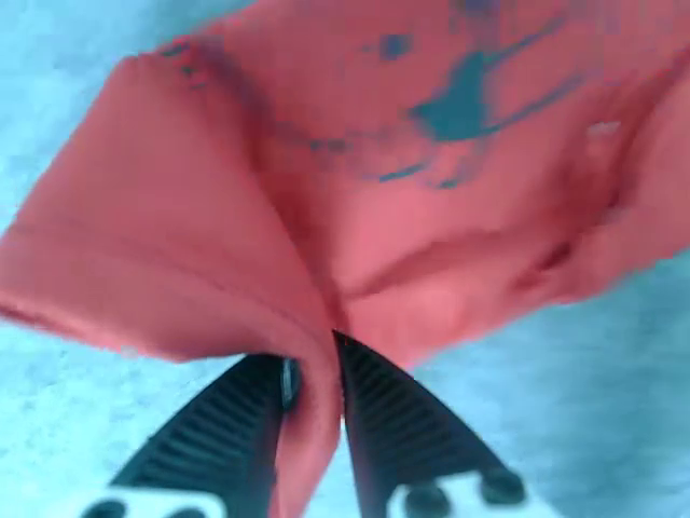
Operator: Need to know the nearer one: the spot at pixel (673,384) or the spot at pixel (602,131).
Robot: the spot at pixel (602,131)
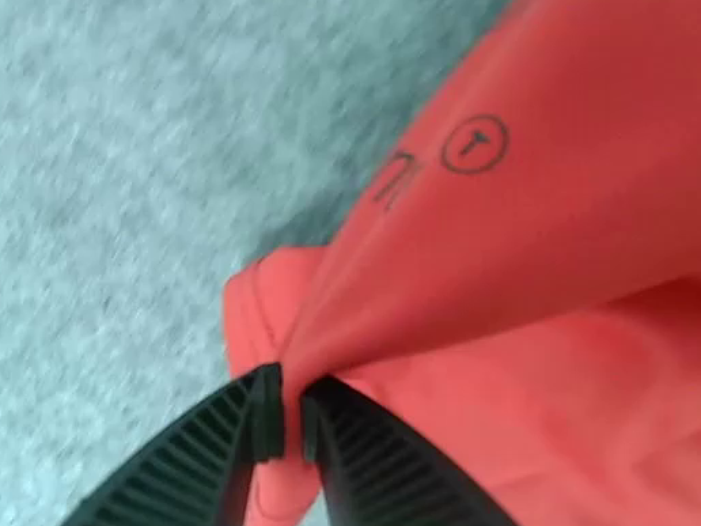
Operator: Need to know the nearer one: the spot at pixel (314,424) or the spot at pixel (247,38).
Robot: the spot at pixel (314,424)
